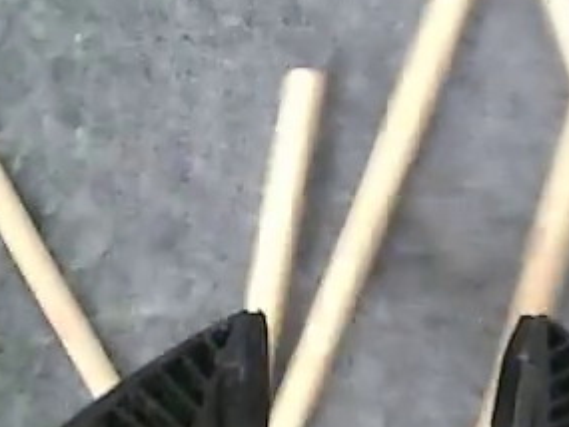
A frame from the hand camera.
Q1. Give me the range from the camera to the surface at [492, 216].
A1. 15.9cm from the camera.

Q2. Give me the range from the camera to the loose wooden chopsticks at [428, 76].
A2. 15.5cm from the camera.

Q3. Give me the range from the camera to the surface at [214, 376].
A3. 11.7cm from the camera.

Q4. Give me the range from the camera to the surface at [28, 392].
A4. 17.1cm from the camera.

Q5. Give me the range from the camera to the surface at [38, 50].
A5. 16.0cm from the camera.

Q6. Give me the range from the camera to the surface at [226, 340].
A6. 12.5cm from the camera.

